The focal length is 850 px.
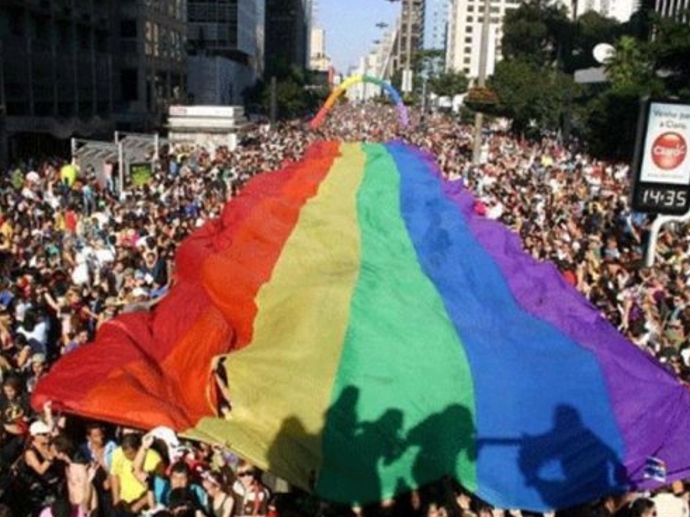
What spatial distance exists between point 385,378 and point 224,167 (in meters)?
24.2

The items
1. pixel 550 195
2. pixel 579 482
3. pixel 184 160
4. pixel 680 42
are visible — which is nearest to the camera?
pixel 579 482

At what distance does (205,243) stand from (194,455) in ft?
16.8

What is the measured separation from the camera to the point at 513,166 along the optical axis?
1309 inches

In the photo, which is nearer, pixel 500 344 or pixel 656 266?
pixel 500 344

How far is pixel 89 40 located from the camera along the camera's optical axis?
46.8 metres

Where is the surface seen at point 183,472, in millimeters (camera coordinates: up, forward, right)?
(-1560, 6175, -1176)

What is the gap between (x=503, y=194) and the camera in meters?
23.3

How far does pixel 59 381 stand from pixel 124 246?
832cm

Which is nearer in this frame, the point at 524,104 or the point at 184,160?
the point at 184,160

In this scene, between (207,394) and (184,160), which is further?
(184,160)

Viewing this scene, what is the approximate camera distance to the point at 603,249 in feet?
53.4

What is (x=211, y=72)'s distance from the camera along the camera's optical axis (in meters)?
71.9

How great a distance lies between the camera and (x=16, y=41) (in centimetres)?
3551

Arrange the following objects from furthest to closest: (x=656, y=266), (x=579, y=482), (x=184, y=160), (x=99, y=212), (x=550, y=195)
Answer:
(x=184, y=160) → (x=550, y=195) → (x=99, y=212) → (x=656, y=266) → (x=579, y=482)

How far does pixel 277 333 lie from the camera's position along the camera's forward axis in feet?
25.5

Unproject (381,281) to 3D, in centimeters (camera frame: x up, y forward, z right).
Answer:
(-24, 890, 38)

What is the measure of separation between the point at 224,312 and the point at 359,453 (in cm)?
310

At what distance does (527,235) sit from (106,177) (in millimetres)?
13691

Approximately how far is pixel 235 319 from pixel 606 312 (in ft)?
19.1

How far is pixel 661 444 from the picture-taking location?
692 cm

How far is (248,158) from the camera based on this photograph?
116 feet

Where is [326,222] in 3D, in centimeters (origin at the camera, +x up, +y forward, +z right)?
(51, 1212, -26)
